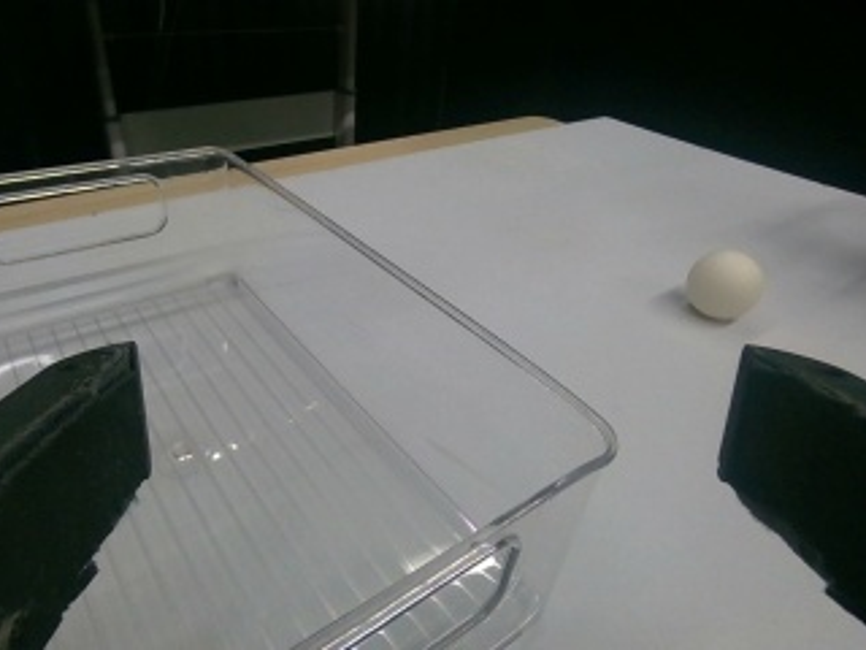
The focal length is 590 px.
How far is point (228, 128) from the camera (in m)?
1.834
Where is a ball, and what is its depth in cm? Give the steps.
Location: (726, 285)
Edges: (708, 317), (740, 254)
Apparent size = sqrt((740 - 708)**2 + (317 - 254)**2) = 71 px
Actual size ~ 4.0 cm
Depth = focal length * actual size / apparent size = 590 * 4.0 / 71 = 33.2 cm
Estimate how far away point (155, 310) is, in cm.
32.5
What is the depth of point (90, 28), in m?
1.333
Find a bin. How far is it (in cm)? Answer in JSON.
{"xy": [212, 407], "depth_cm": 26.5}
